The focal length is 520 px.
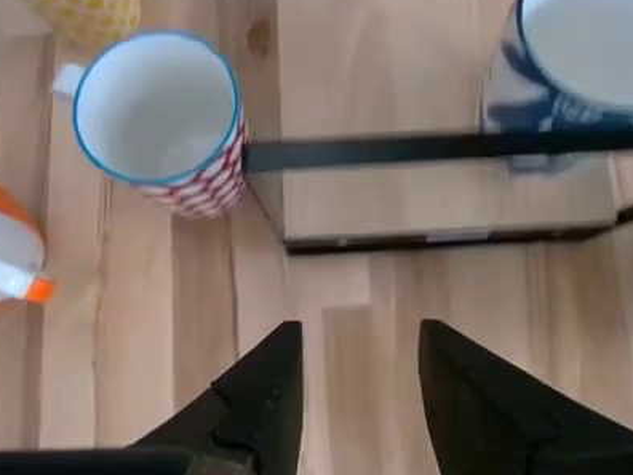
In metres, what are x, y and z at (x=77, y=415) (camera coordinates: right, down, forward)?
(-0.156, 0.116, 0.333)

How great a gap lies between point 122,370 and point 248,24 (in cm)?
26.6

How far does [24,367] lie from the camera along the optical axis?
0.341 m

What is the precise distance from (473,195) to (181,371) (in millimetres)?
217

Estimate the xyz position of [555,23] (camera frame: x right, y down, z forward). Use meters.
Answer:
(0.107, -0.096, 0.235)

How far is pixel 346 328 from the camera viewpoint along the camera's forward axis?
0.341 metres

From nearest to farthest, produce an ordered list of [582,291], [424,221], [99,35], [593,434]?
[593,434] < [424,221] < [582,291] < [99,35]

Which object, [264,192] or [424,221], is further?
[264,192]

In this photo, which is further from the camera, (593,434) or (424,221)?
(424,221)

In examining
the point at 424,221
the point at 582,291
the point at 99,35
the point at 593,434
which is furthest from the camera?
the point at 99,35

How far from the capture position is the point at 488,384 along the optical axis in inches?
2.94

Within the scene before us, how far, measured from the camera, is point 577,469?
5.2 cm

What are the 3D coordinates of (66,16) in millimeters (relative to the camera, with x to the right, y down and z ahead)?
(-166, -146, 346)

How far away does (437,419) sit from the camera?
9.1cm

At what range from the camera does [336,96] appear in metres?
0.331

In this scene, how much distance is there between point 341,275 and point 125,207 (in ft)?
0.522

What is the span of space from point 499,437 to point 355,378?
27.3 cm

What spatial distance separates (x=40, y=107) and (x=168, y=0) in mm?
126

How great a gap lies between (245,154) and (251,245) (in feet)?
0.606

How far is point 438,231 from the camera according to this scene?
0.314 metres

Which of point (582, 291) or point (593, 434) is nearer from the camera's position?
point (593, 434)

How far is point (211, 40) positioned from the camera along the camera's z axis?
1.292ft

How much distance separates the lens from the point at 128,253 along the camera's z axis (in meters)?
0.357
